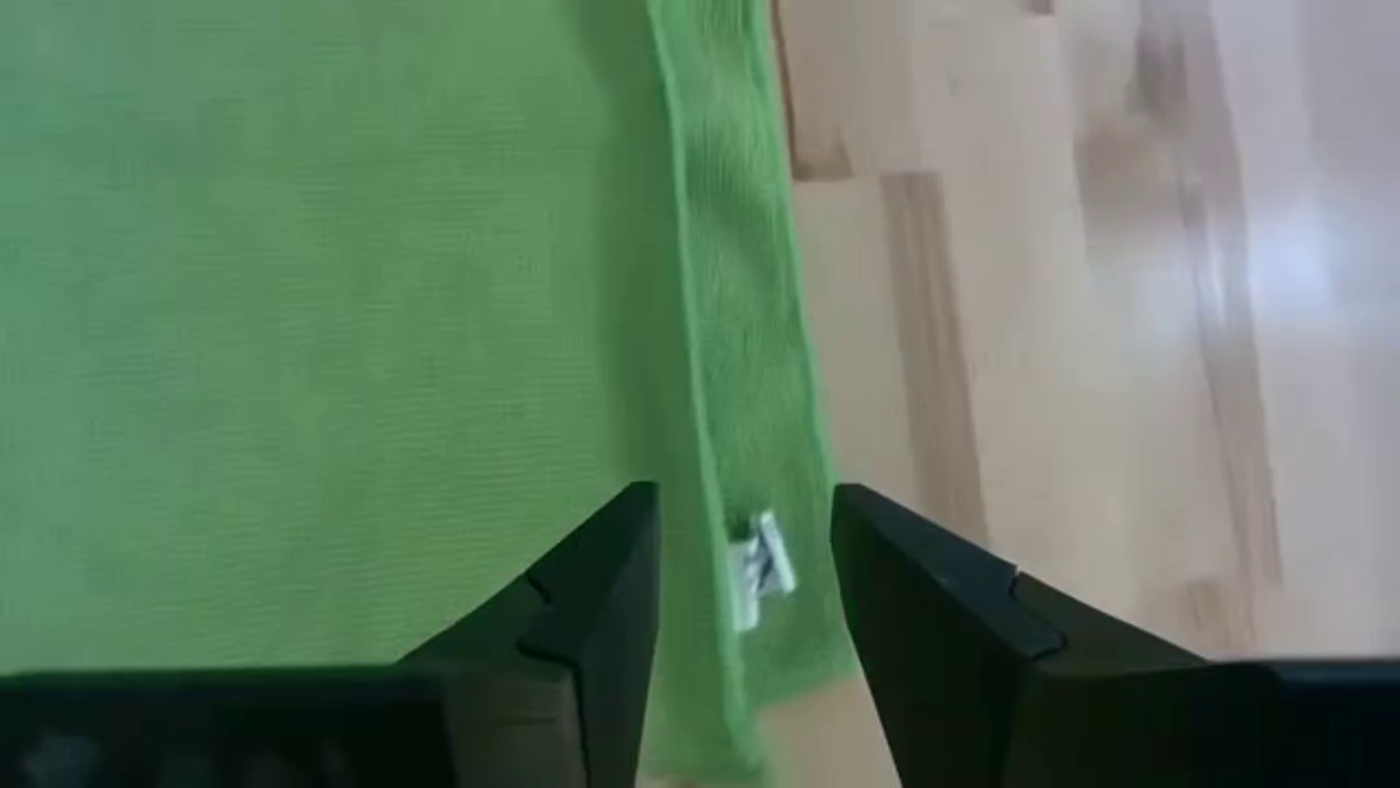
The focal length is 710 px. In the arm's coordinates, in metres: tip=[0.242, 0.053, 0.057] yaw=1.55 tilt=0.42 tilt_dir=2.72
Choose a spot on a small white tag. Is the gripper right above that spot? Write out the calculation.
Small white tag: at (762, 563)
Spot straight below the gripper: (693, 476)
Offset right in the image ≈ 0.017 m
Offset up in the image ≈ -0.023 m
Image right, in the arm's axes = (cos(yaw), sin(yaw)) = (cos(1.55), sin(1.55)) = (0.021, 1.000)
Image up, in the arm's axes = (-sin(yaw), cos(yaw)) = (-1.000, 0.021)
Move = offset right × image right + offset up × image up = 0.017 × (0.021, 1.000) + (-0.023) × (-1.000, 0.021) = (0.023, 0.017) m
Goal = tip + move = (0.242, 0.053) + (0.023, 0.017) = (0.265, 0.070) m
Distance to move = √(0.023² + 0.017²) = 0.029 m
Lined up (within 0.02 m)? 0.029 ≥ 0.02, so no
